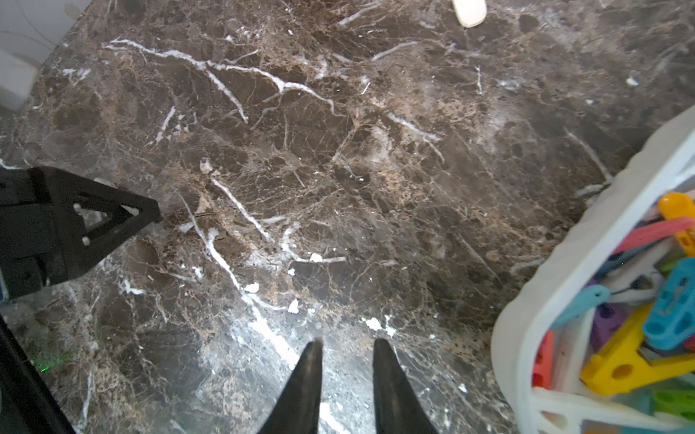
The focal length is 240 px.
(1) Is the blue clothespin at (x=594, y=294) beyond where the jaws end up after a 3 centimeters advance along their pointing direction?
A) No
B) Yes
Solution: B
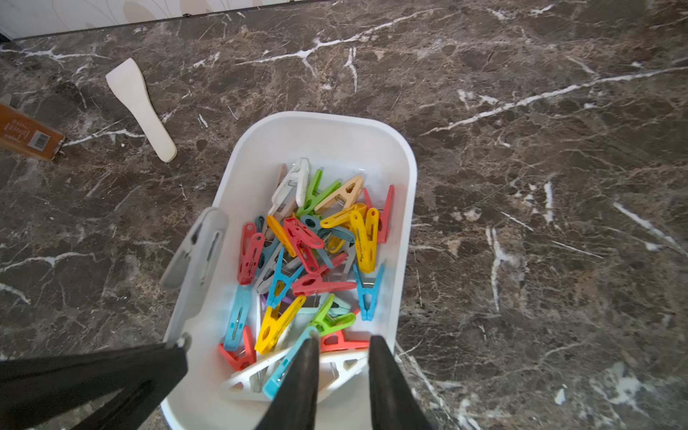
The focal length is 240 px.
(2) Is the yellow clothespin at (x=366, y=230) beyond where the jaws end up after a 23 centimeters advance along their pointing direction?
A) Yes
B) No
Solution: B
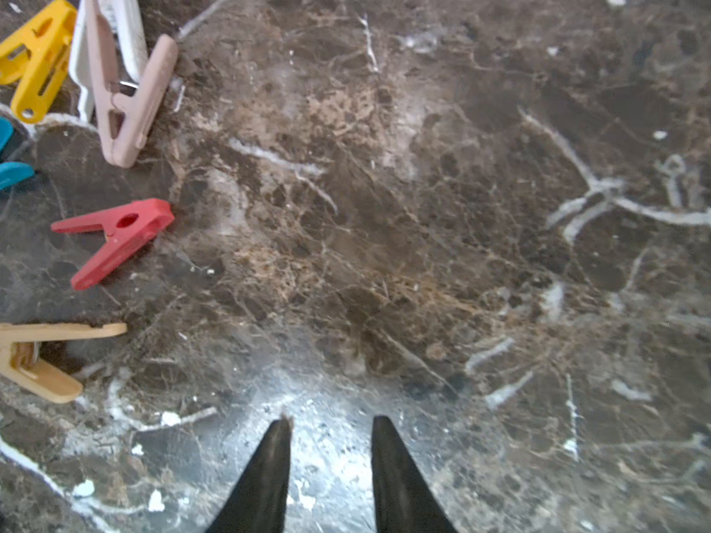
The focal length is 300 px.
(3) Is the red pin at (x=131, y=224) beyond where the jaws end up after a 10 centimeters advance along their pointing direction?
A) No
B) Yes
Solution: A
